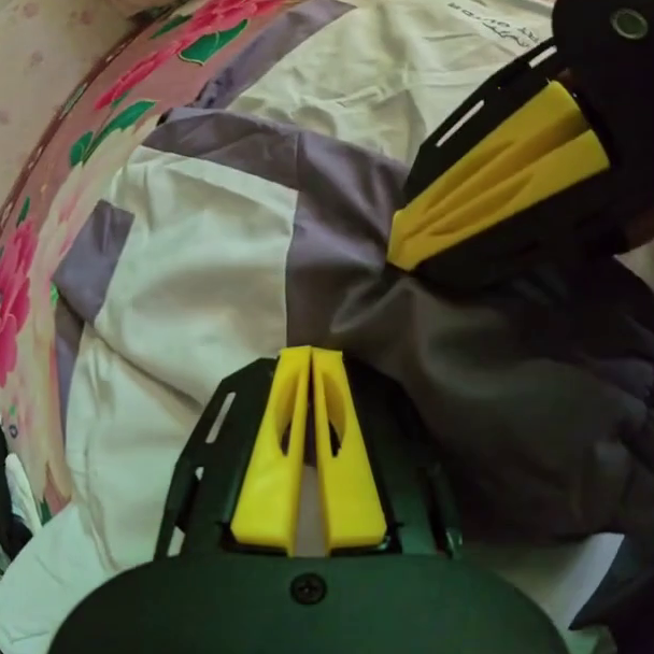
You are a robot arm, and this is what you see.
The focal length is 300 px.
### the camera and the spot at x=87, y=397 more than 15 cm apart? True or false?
true

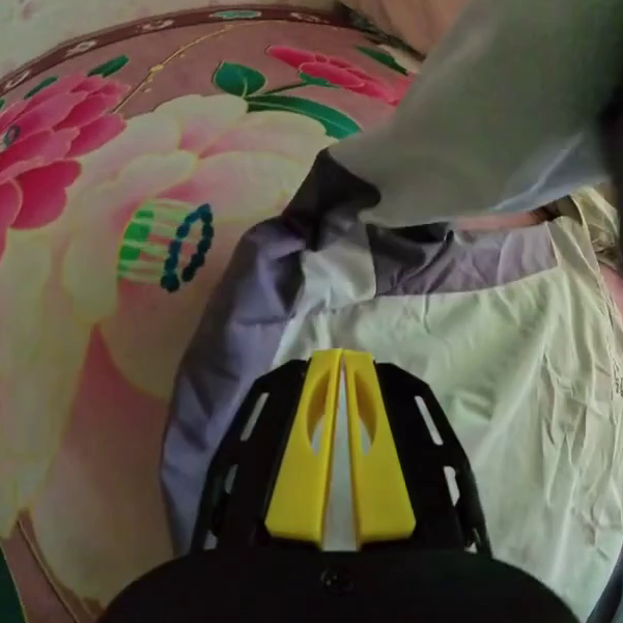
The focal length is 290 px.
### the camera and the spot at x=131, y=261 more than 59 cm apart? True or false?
false

